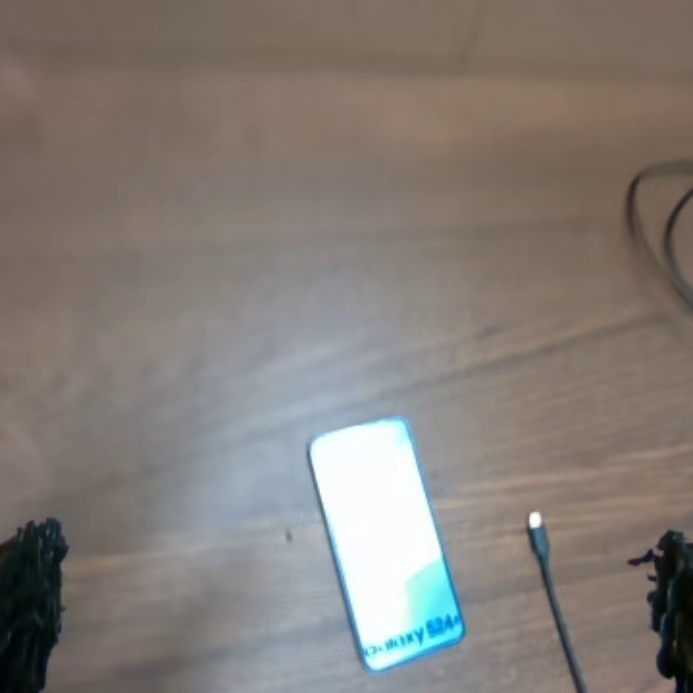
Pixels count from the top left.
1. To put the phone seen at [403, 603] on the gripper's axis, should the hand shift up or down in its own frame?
You'd move down.
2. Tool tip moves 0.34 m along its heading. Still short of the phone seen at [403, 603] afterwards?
No.
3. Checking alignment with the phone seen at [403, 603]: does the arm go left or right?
Right, no doubt.
